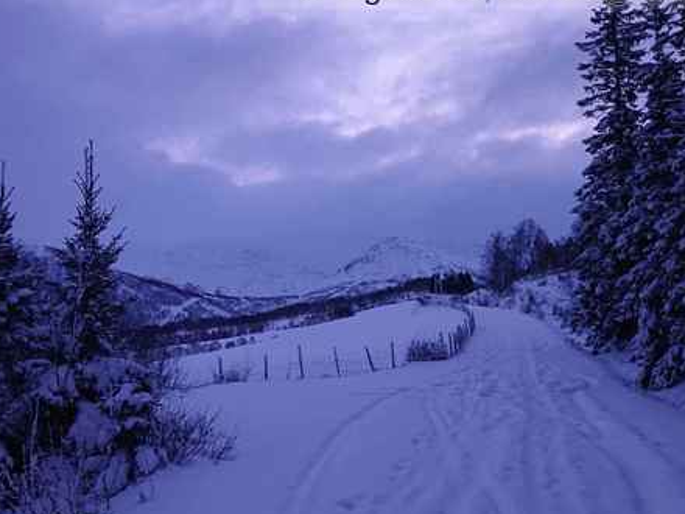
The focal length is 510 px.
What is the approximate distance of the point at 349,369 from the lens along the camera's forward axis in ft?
82.2

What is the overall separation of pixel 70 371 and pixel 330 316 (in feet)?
226

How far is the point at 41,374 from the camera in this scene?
7.19 m

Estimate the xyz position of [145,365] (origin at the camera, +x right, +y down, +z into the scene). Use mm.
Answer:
(-3607, 1977, 8813)

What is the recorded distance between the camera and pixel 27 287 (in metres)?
7.37

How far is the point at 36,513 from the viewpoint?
5.77 metres

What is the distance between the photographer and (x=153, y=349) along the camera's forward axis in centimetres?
997

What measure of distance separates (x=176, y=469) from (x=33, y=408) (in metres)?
2.45

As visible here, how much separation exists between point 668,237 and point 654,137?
4946 millimetres

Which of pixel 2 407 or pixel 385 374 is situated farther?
pixel 385 374

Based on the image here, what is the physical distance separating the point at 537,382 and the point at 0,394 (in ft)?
46.0

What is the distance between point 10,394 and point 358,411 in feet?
24.0

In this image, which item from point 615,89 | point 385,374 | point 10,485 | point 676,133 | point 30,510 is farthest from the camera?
point 615,89

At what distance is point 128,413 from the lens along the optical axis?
7.52 meters

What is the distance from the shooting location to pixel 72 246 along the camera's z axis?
7.51 meters

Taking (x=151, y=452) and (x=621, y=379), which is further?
(x=621, y=379)

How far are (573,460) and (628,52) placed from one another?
2104cm

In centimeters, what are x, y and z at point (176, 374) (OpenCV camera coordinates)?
(-360, 254, 1051)

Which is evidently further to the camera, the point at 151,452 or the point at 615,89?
the point at 615,89

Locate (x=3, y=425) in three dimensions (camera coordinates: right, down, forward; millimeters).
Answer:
(-4981, 2489, 6794)

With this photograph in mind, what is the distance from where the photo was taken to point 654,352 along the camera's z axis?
15.1 m

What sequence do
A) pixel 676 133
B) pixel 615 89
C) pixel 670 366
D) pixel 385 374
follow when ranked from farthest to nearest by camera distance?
pixel 615 89 > pixel 385 374 > pixel 676 133 > pixel 670 366

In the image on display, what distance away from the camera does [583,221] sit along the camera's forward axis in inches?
940
